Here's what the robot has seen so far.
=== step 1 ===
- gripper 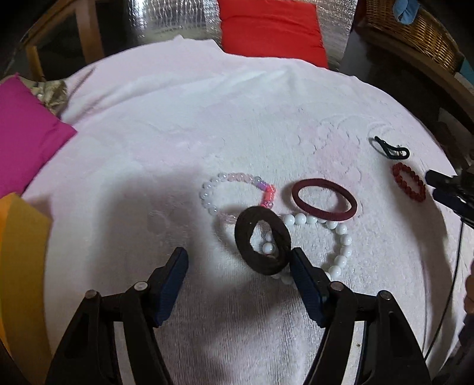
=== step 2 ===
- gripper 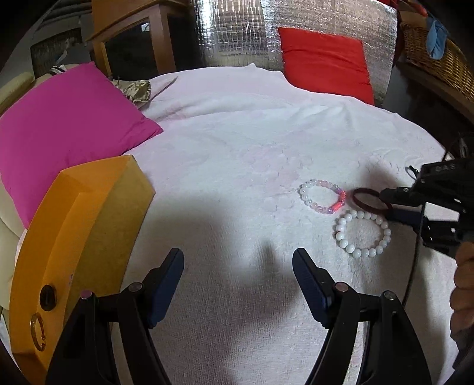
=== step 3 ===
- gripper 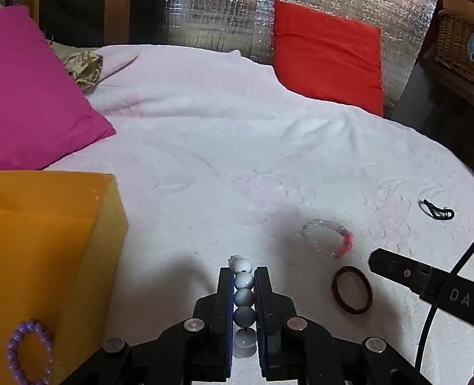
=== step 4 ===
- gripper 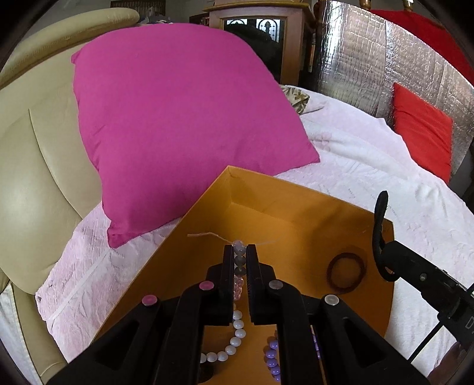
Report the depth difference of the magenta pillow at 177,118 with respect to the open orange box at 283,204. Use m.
-0.029
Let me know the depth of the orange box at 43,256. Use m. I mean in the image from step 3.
0.185
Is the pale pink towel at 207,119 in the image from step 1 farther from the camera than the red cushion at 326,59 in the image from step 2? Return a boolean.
False
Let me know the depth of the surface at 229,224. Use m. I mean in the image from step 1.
0.133
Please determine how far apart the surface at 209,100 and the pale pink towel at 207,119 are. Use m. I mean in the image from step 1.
0.053
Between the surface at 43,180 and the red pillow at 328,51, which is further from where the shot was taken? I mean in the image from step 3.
red pillow at 328,51
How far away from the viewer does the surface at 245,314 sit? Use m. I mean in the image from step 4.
0.146
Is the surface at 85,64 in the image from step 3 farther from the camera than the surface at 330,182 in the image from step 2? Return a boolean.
True
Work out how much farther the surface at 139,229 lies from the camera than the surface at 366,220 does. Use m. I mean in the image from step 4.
0.037
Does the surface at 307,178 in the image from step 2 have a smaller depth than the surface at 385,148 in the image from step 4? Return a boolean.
True
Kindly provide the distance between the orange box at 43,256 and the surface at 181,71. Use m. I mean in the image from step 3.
0.423
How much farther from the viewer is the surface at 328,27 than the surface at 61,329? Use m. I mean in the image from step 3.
0.603
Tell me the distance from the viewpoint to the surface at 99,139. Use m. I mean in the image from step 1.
0.195
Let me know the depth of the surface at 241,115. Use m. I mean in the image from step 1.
0.200
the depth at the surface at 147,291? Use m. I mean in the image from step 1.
0.070
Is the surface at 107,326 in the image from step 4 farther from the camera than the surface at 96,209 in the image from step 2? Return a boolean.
False
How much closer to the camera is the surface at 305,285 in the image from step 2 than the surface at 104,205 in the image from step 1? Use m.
0.048
